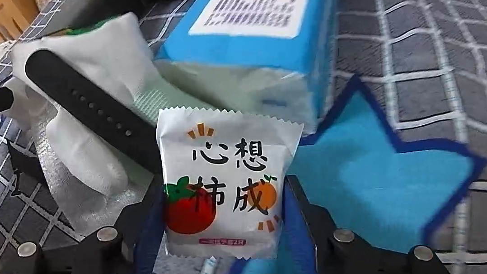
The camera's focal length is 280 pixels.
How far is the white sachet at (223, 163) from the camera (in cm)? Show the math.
Physical span ≈ 6.0 cm
Opposite edges: (213, 256), (230, 112)
Span in pixels = sqrt((230 - 213)^2 + (256 - 112)^2) = 145 px
Distance = focal length * physical span / span in pixels = 280 * 6.0 / 145 = 11.6 cm
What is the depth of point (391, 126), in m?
0.144
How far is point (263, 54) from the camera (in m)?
0.131
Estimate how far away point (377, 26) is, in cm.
19.6
